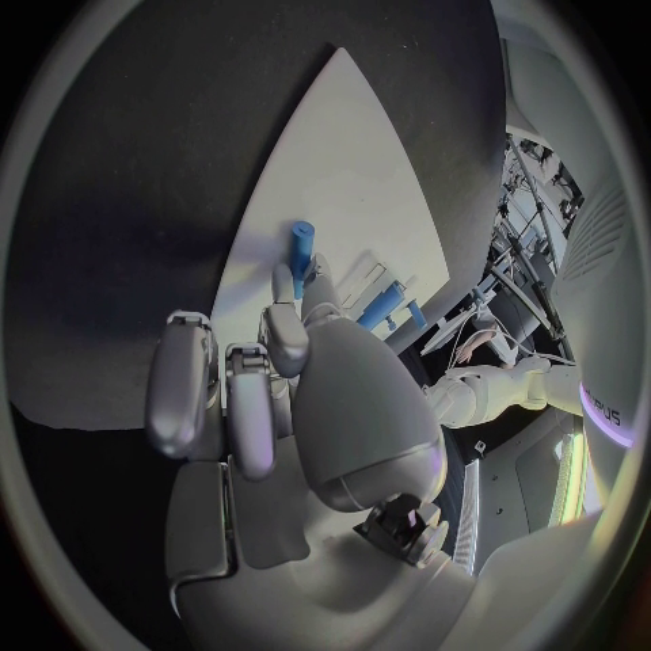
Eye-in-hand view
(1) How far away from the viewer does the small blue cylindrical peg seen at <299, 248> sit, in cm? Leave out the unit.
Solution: 10.7
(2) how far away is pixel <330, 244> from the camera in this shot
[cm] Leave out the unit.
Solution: 13.5
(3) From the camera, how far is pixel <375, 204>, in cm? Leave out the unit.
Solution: 12.2
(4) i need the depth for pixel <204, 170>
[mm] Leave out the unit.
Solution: 66
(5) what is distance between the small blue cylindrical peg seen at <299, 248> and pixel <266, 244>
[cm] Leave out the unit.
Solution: 2.2
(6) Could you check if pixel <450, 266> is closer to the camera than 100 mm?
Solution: No
